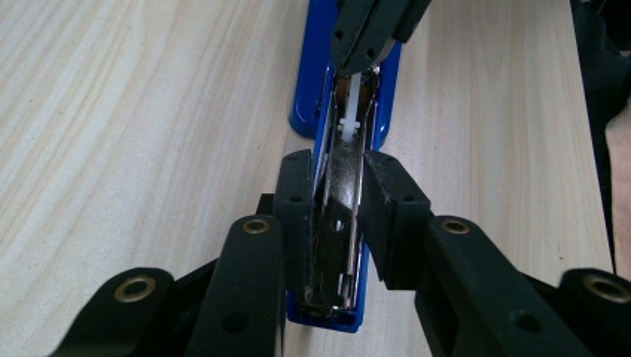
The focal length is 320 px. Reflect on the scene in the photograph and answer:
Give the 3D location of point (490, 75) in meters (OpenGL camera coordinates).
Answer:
(0.108, 0.064, -0.198)

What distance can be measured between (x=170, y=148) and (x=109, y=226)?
41mm

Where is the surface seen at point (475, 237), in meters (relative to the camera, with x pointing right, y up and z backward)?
(0.034, -0.013, -0.069)

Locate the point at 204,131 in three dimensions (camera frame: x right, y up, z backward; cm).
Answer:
(-5.3, 2.2, -15.3)

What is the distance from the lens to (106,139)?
144 mm

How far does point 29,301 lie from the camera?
0.118m

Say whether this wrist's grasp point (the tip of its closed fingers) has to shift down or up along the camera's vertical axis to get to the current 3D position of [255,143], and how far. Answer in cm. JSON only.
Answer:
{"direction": "up", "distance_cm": 1.9}

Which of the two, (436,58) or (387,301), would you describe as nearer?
(387,301)

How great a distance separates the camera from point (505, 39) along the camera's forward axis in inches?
8.33

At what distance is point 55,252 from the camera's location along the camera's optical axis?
0.125 meters

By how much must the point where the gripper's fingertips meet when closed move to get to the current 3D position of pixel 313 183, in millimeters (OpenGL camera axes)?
(-11, 1, 19)

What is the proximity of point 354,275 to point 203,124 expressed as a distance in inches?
4.14

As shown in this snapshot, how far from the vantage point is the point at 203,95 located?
159 millimetres

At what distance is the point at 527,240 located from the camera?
162mm

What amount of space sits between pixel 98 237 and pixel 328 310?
10.1 cm

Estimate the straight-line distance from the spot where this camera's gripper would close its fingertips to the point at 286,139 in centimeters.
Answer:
5.7

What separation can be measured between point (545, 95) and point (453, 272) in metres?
0.195

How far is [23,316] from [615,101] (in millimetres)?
364

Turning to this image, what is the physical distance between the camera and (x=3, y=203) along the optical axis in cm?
12.8

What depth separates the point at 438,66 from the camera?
0.631 ft

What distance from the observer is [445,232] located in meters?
0.071

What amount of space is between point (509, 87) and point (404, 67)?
0.226 feet

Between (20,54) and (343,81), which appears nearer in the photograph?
(343,81)

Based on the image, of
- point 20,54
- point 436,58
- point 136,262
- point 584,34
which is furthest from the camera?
point 584,34

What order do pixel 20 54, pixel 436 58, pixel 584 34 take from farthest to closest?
pixel 584 34
pixel 436 58
pixel 20 54

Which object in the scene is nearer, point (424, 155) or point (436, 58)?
point (424, 155)

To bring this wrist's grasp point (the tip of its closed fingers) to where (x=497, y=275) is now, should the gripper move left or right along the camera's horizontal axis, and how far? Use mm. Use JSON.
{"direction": "right", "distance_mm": 23}
